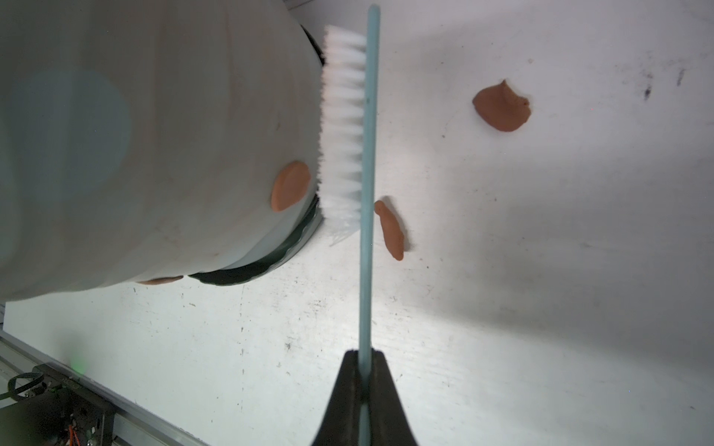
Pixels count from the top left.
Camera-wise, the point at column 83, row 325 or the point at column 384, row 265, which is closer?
the point at column 384, row 265
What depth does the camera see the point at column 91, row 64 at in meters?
0.076 m
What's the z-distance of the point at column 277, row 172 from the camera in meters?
0.149 m
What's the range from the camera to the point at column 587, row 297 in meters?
0.137 m
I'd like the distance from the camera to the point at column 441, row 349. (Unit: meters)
0.162 m
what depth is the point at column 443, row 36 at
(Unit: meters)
0.177 m
